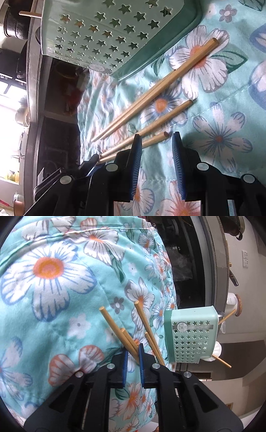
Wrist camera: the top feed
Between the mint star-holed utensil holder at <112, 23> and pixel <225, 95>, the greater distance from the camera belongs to the mint star-holed utensil holder at <112, 23>.
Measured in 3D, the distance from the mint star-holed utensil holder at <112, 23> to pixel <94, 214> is 150 mm.
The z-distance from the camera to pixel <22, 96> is 1227 mm.
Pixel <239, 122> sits 79 mm from the camera.
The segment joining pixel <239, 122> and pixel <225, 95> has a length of 21 mm.
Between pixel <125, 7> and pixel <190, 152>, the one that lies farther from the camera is pixel <125, 7>.
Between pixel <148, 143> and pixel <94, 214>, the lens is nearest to pixel <94, 214>.
